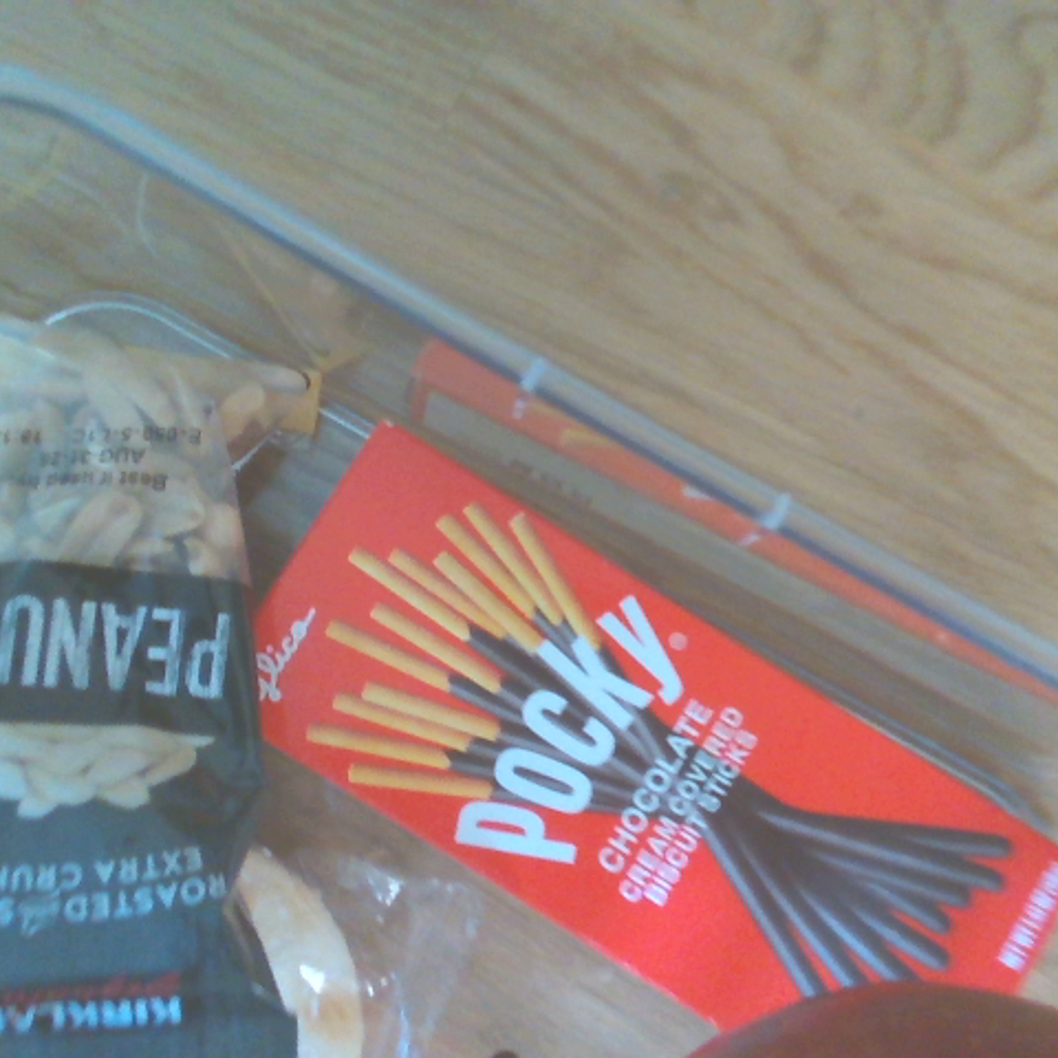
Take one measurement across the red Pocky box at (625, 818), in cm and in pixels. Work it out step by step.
Real size ≈ 5.8 cm
Endpoints: (560, 923), (738, 641)
Size in pixels = sqrt((738 - 560)^2 + (923 - 641)^2) = 333 px
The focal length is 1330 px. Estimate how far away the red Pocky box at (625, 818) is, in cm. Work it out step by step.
Distance = focal length * real size / size in pixels = 1330 * 5.8 / 333 = 23.2 cm
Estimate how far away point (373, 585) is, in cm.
23.5
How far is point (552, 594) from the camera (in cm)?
23.7
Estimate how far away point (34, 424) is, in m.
0.219
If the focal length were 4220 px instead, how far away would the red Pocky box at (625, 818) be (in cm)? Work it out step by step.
Distance = focal length * real size / size in pixels = 4220 * 5.8 / 333 = 73.5 cm
